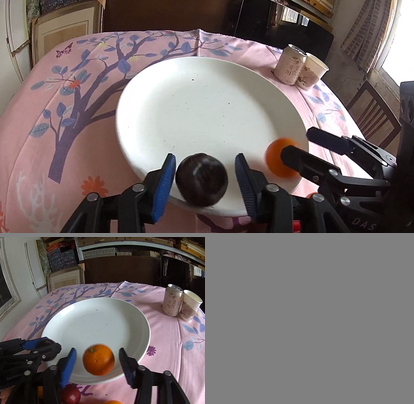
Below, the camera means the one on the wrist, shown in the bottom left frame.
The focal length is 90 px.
Am I right that point (71, 292) is closer to the camera than point (131, 330), or not? (Y/N)
Answer: N
Of the two, the round orange @ (98, 361) and point (165, 341), which one is farther back?
Answer: point (165, 341)
I'm wondering how far point (160, 290) is from the round orange @ (98, 361).
Answer: 43.7 cm
Is point (160, 290) or point (139, 269) the nearer one?
Answer: point (160, 290)
Estimate the real-world distance between point (40, 311) and point (139, 269).
Answer: 96.3 cm
